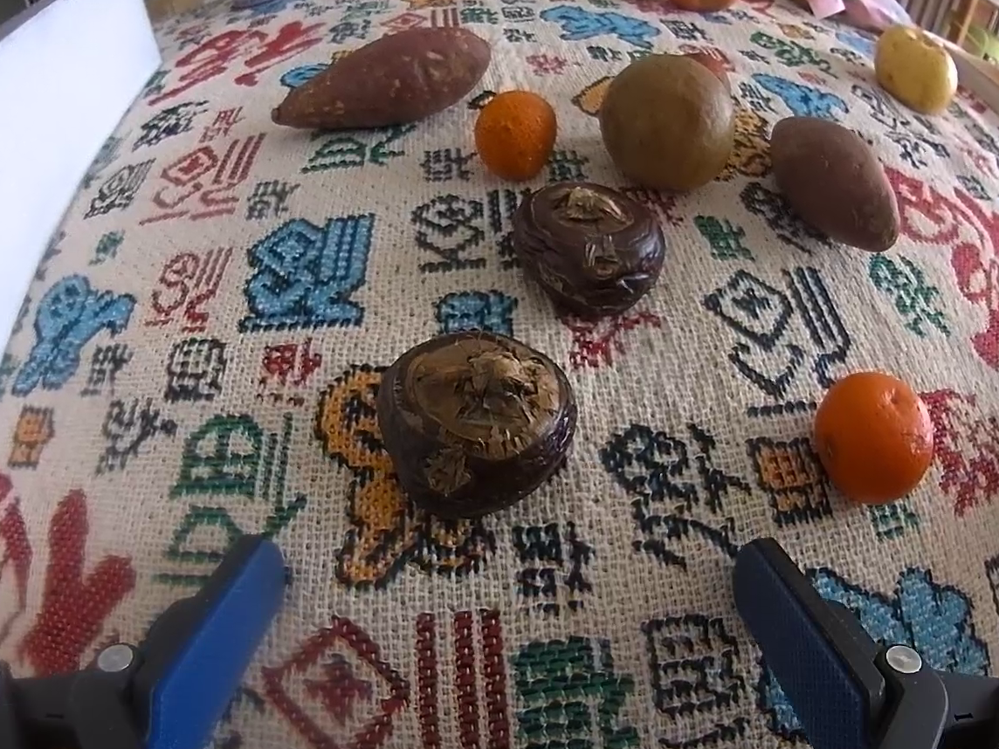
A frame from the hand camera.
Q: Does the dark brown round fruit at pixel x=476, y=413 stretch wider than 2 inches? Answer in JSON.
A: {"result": false}
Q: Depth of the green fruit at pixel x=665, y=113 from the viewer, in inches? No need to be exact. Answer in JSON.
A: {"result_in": 6}
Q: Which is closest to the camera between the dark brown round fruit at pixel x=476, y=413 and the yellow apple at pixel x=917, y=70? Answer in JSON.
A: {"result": "dark brown round fruit"}
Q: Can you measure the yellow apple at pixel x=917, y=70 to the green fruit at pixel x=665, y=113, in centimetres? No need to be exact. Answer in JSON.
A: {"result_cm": 26}
